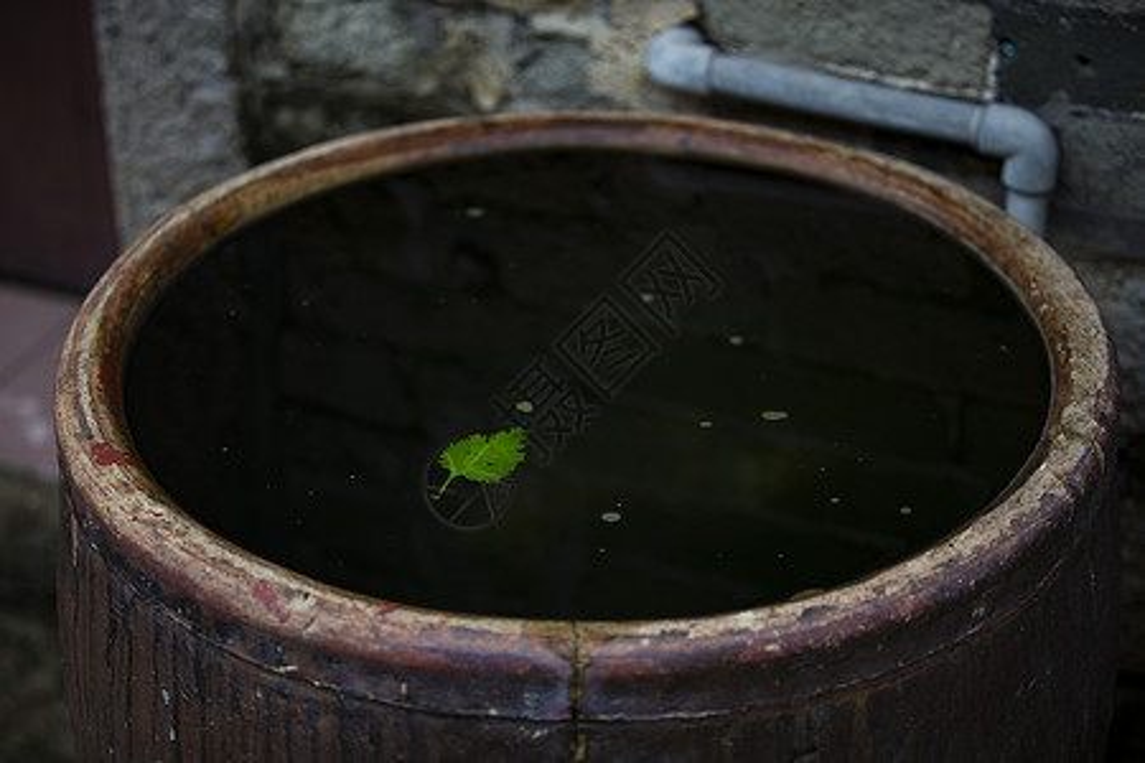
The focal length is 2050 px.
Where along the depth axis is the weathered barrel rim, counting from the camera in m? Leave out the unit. 1.09
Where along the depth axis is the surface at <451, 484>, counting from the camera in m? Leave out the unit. 1.29
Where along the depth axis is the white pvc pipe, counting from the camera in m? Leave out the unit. 1.59
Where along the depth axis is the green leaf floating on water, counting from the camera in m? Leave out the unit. 1.28
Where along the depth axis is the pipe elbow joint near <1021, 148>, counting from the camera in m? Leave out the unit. 1.54
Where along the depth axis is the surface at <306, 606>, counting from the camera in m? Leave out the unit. 1.11
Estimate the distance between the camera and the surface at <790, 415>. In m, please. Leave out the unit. 1.34
